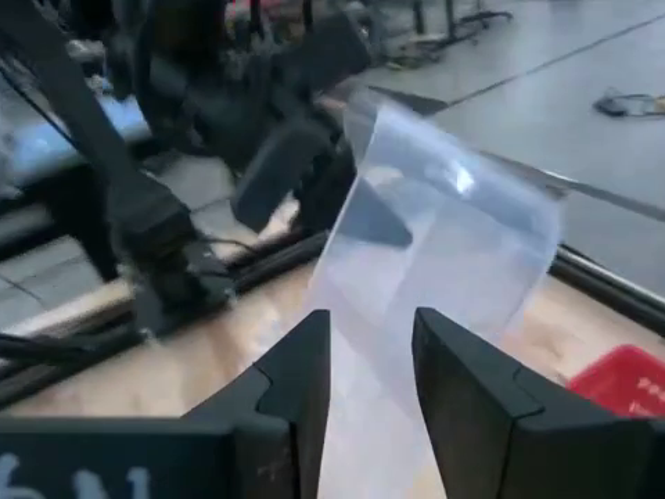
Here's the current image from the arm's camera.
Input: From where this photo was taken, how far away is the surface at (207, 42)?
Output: Close to 245 millimetres.
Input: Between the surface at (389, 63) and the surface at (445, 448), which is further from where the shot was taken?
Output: The surface at (389, 63) is deeper.
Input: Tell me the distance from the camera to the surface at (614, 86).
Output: 3110 millimetres.
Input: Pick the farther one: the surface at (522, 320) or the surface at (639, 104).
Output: The surface at (639, 104), by depth.
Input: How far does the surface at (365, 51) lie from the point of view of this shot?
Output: It's about 264 millimetres away.
